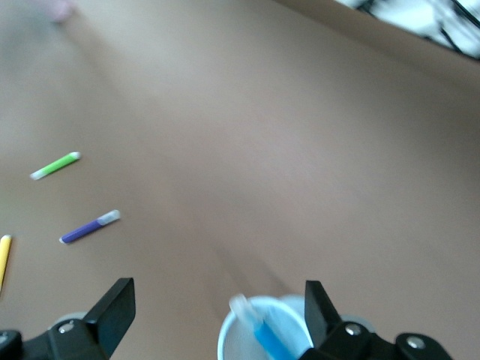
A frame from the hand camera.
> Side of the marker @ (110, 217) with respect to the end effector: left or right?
Left
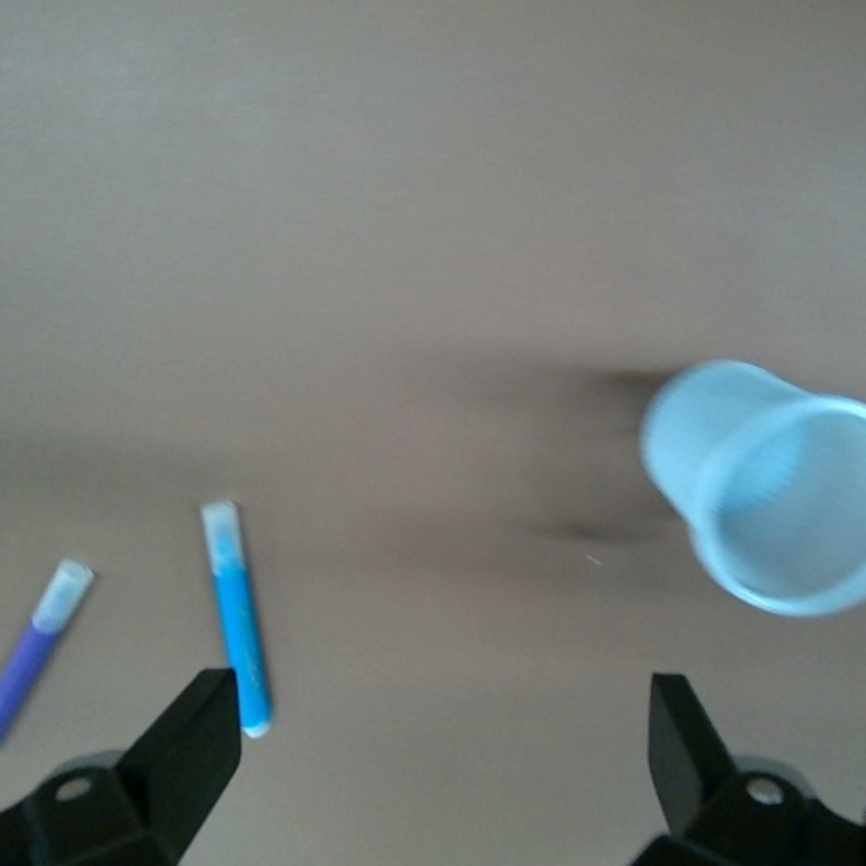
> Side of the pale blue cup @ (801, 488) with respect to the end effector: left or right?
Right
